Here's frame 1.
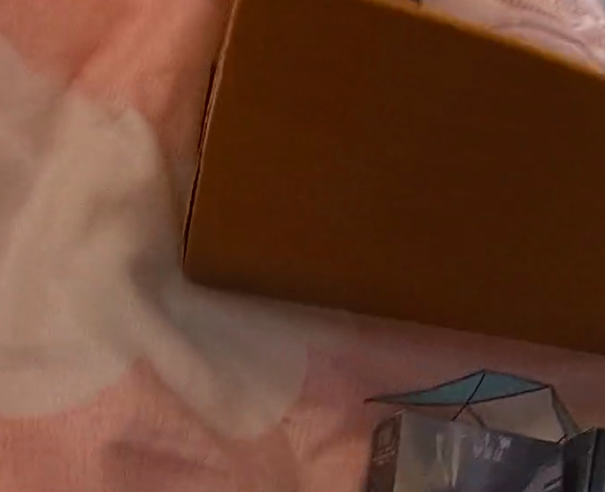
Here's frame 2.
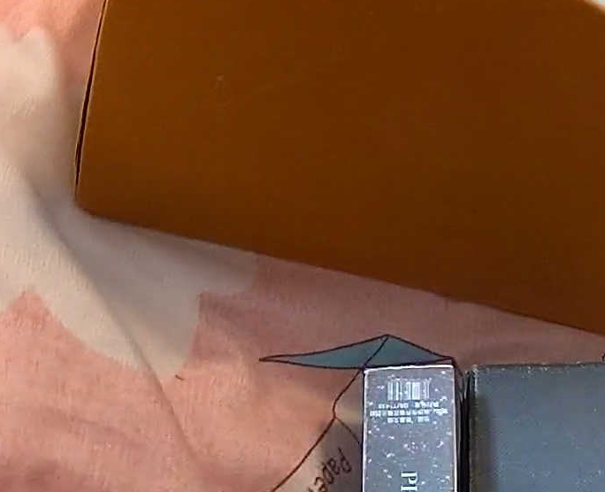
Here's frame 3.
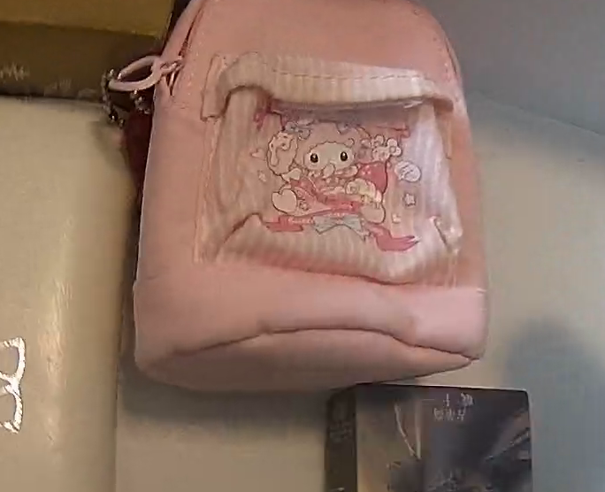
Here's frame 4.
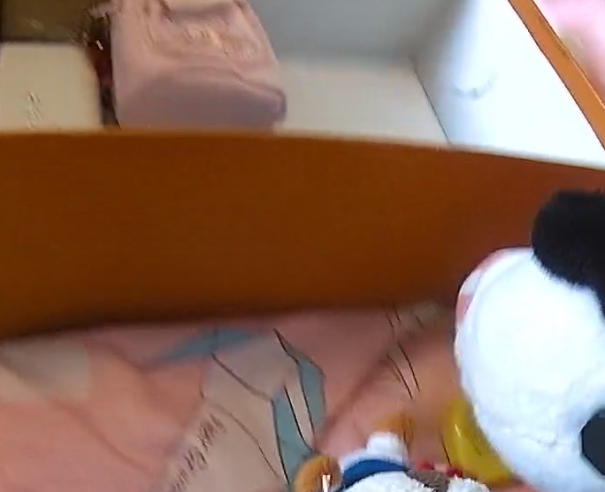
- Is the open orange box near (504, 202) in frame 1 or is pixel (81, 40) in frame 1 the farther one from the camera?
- pixel (81, 40) in frame 1
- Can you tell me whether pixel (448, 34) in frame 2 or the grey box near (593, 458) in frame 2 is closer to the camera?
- pixel (448, 34) in frame 2
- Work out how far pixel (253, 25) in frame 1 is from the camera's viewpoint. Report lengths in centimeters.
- about 10.5 cm
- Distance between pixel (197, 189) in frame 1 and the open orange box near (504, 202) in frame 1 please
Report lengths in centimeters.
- about 6.7 cm
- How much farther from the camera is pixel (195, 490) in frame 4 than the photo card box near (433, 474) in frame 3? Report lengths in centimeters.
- 6.4 cm
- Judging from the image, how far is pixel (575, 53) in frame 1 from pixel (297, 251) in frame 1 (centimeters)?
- about 12.5 cm
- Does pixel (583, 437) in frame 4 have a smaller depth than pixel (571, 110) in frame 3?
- yes
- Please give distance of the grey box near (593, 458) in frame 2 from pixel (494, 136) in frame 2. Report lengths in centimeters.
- about 8.2 cm
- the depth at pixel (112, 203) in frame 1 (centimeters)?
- about 17.4 cm
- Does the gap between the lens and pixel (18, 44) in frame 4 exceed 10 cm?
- yes
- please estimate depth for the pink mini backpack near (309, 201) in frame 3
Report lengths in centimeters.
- about 14.4 cm
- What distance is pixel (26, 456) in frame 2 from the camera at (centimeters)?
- about 11.8 cm
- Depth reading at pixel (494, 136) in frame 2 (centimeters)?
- about 13.1 cm
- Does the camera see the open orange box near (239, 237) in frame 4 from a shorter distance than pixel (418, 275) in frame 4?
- yes
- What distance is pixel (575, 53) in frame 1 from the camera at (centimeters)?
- about 21.0 cm
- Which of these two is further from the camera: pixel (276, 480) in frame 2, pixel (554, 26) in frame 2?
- pixel (276, 480) in frame 2
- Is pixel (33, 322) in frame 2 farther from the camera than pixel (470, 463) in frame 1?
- no
